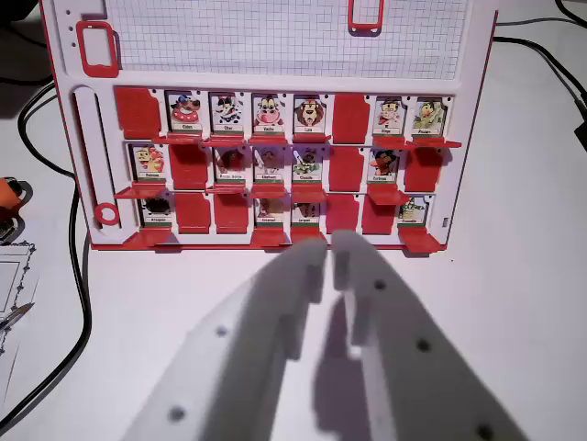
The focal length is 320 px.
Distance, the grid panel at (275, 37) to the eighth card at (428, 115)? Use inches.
5.1in
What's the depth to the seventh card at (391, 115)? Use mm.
249mm
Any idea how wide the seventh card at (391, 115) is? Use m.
0.023m
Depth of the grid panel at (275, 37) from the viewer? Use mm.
222mm
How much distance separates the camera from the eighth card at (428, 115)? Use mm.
250mm
